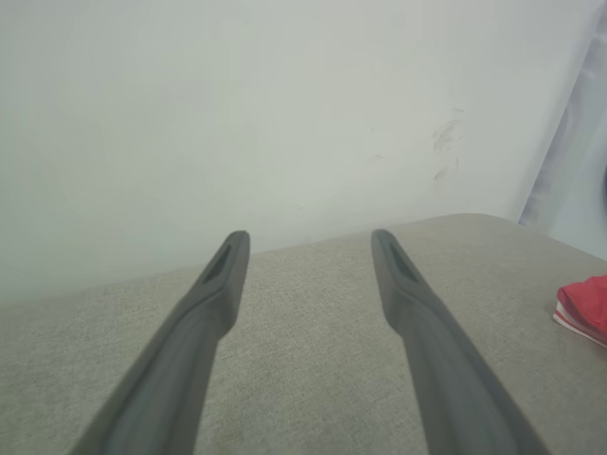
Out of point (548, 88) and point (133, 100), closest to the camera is point (133, 100).
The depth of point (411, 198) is 0.68m.
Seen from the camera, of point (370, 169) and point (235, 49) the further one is point (370, 169).
